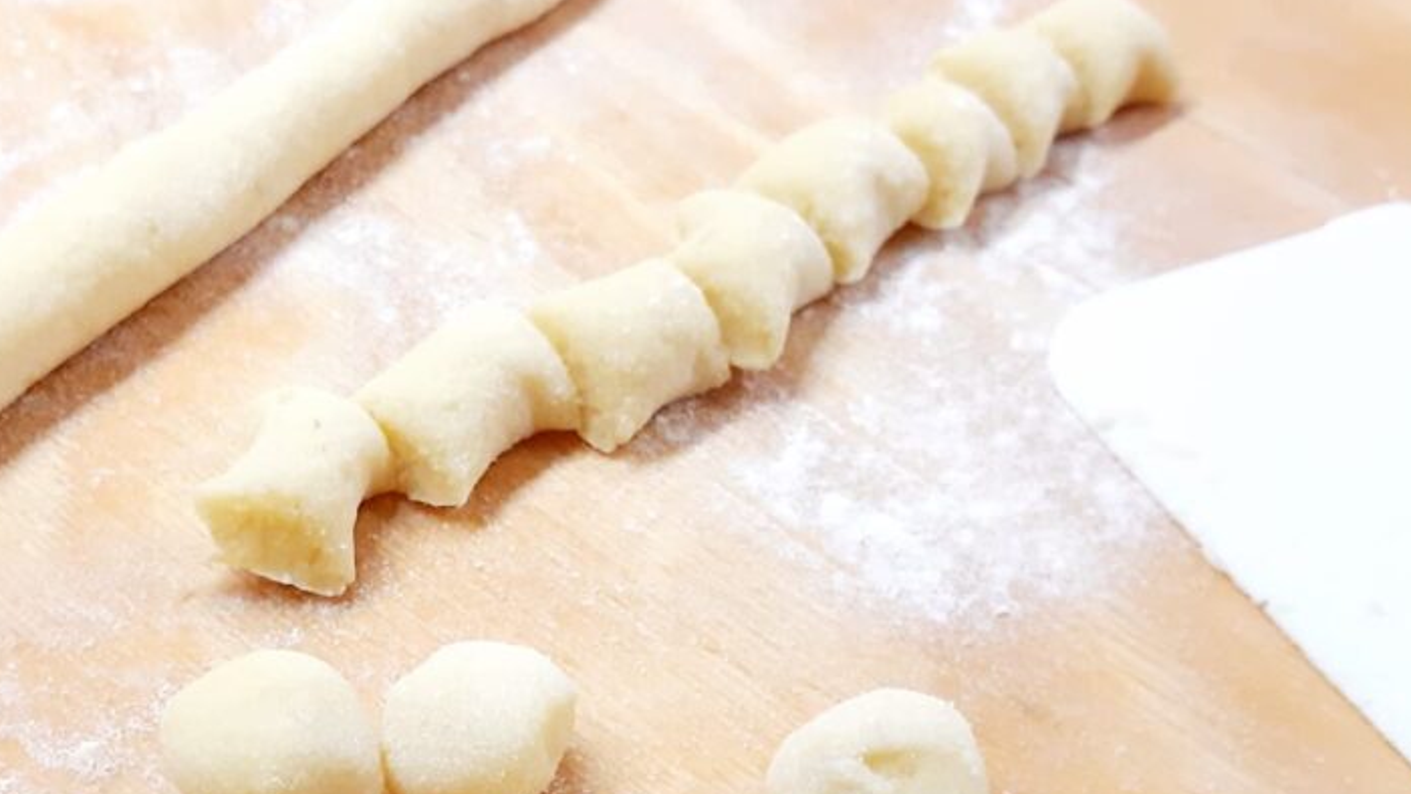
The camera's distance to the long dough rope at x=684, y=289 comes out to 403 mm.
